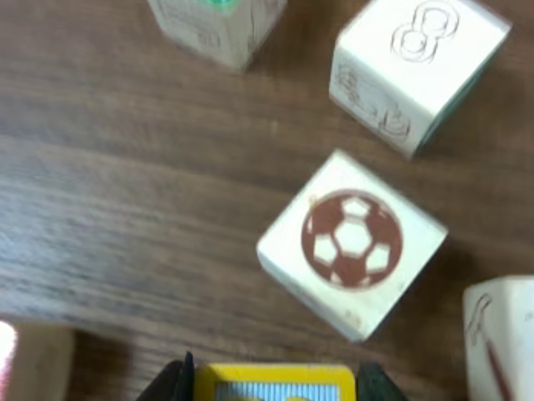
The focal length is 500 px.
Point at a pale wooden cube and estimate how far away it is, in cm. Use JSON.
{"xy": [349, 244], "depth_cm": 10.5}
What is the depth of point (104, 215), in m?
0.141
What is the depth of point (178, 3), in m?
0.132
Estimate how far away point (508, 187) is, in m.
0.139
